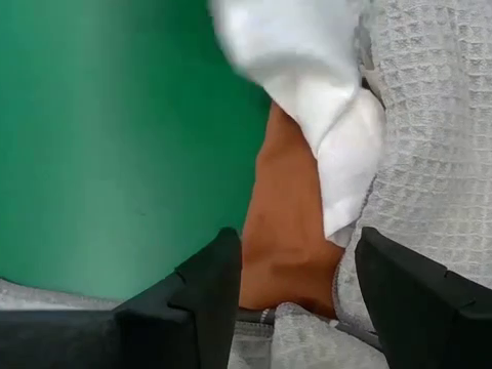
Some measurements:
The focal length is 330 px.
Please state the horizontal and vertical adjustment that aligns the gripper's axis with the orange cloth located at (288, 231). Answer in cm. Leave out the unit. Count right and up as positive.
[0.2, -2.8]
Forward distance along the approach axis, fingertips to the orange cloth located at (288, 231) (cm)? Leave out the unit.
6.5
